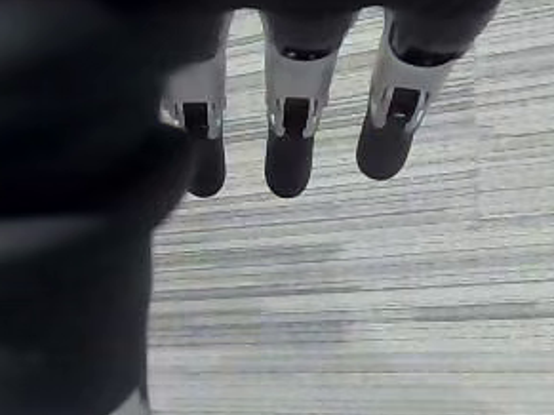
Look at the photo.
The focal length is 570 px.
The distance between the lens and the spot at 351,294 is 673 mm.
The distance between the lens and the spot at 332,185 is 746 mm.
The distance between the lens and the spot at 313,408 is 628 mm.
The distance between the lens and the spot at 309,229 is 729 mm.
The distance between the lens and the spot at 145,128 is 50 mm.
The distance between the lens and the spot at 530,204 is 650 mm.
